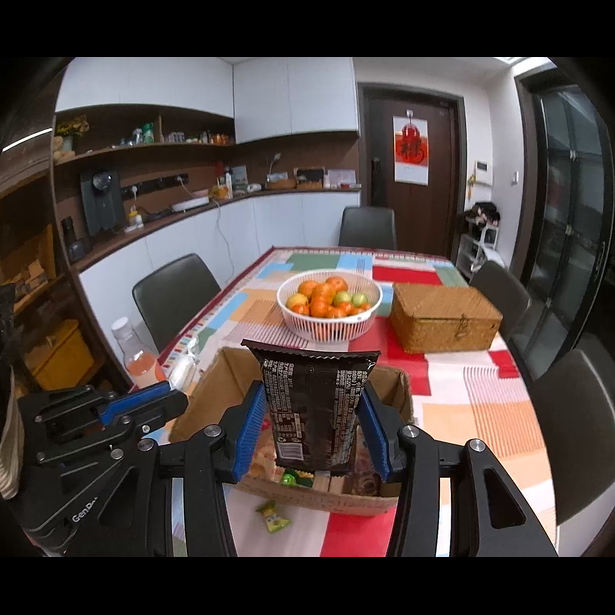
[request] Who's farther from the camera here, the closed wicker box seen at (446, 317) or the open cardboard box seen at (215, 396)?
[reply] The closed wicker box.
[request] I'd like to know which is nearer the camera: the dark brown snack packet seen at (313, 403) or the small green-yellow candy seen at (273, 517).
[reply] The dark brown snack packet.
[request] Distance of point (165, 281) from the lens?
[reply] 0.772 metres.
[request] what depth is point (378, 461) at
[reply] 0.069 metres.
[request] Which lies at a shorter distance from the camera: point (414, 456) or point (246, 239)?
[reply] Point (414, 456).
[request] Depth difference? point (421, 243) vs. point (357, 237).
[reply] 0.615 metres.
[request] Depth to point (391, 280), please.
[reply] 0.778 metres.
